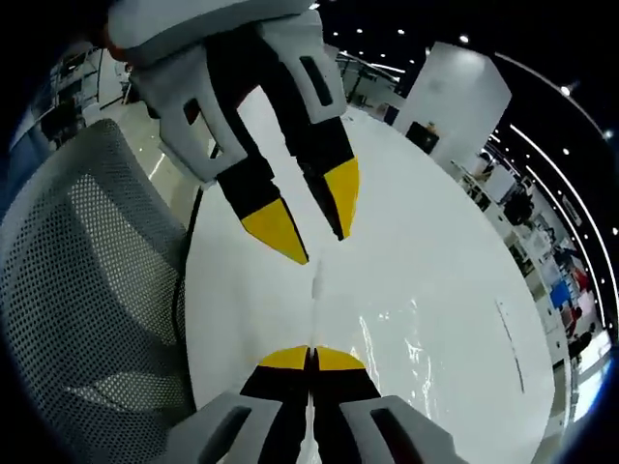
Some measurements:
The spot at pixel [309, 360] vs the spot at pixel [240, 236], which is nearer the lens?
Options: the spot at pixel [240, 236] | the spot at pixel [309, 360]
the spot at pixel [309, 360]

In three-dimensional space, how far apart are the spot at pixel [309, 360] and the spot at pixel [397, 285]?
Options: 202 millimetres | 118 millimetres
202 millimetres

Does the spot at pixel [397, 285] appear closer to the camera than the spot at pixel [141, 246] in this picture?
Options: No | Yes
No

